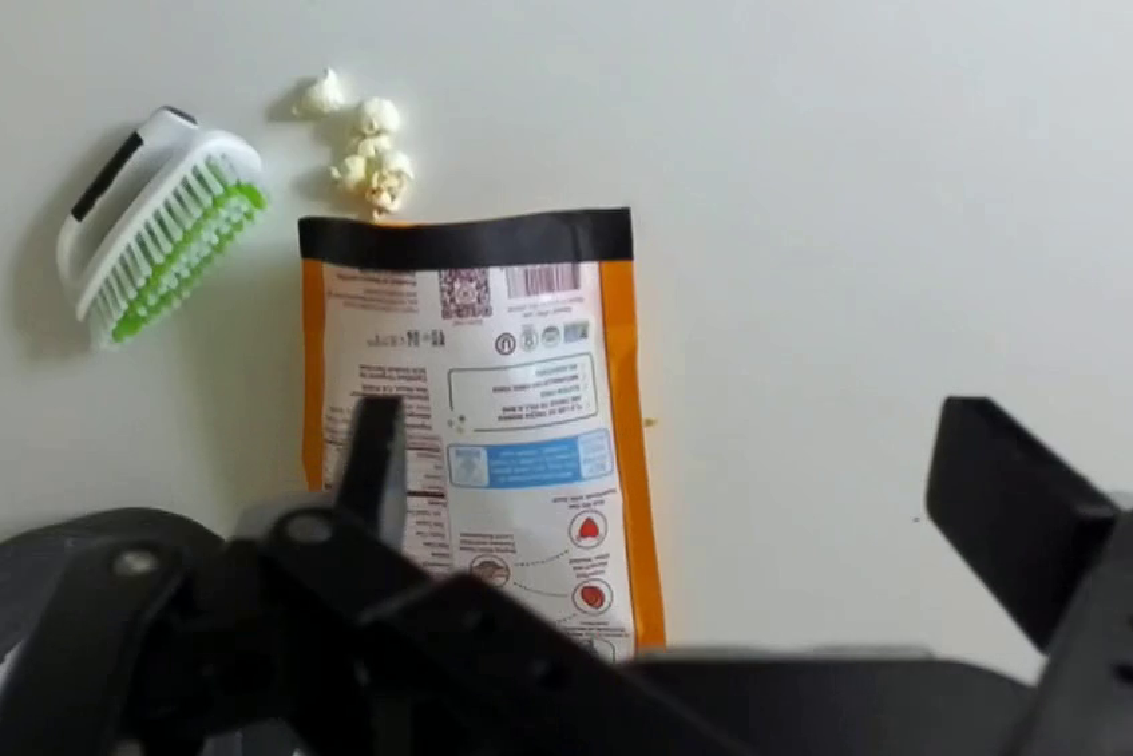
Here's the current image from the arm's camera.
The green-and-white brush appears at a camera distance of 39.4 cm.
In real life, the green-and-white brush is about 10.2 cm long.
